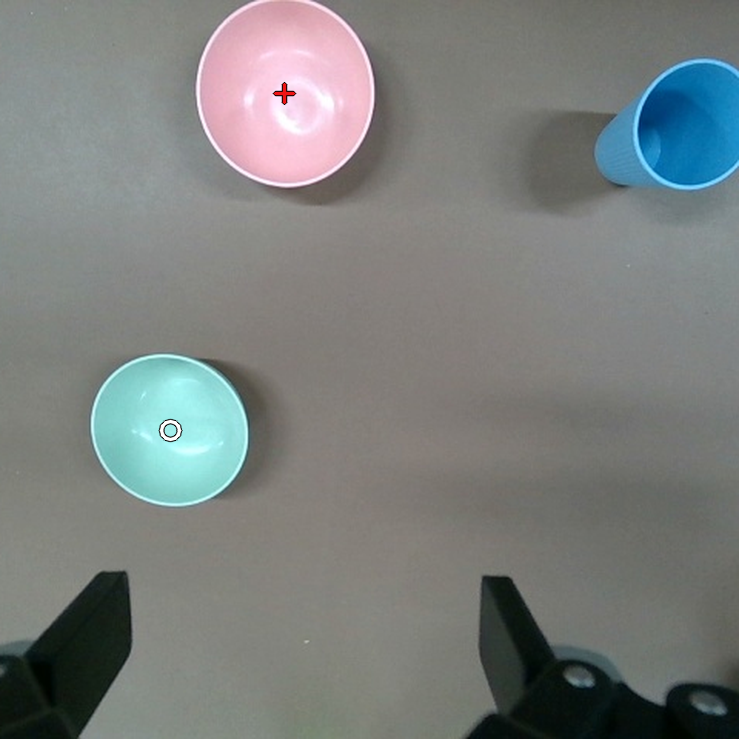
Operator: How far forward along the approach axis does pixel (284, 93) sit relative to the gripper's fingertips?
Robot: 0.356m
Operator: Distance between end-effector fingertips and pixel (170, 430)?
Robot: 0.423m
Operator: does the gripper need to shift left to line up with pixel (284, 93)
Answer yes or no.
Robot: yes
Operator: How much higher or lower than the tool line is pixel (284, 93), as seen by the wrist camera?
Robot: 0.250m up
